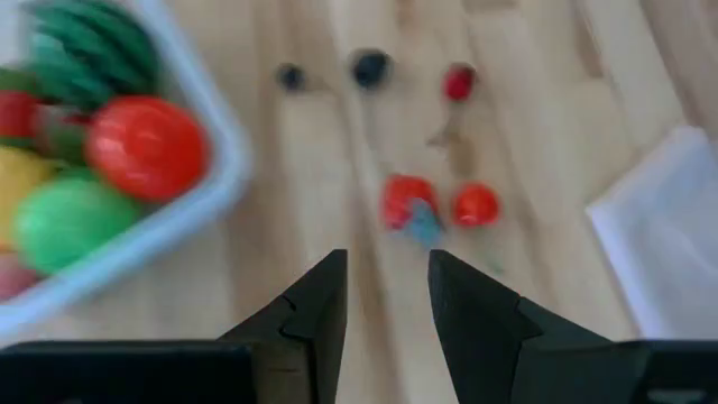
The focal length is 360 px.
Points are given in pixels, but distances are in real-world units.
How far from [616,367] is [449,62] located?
0.24 meters

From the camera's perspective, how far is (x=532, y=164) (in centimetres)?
23.1

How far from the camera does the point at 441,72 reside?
9.61 inches

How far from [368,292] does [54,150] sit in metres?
0.18

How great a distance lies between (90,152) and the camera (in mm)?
180

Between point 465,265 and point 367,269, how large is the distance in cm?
12.4

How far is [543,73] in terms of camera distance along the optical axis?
0.25m

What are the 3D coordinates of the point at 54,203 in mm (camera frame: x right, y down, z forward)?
(-143, -1, 167)

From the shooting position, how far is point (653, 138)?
23.7cm

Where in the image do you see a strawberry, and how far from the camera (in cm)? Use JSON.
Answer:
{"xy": [406, 202], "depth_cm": 20.0}

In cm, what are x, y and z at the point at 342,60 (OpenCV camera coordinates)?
(-1.3, -9.8, 24.4)

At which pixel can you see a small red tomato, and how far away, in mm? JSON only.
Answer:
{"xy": [477, 204], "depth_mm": 206}

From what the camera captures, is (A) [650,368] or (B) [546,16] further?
(B) [546,16]

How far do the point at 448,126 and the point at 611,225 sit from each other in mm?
116

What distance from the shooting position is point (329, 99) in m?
0.24

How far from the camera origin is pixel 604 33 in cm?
25.4

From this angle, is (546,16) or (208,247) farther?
(546,16)

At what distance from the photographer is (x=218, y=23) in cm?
24.8

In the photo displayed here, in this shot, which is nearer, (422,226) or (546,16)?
(422,226)
